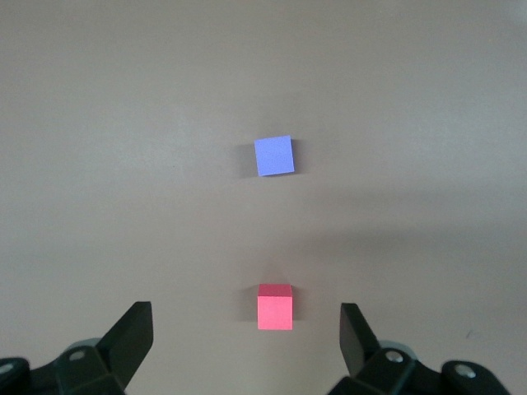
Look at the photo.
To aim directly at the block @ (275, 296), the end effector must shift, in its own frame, down.
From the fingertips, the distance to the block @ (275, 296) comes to 16.0 in.
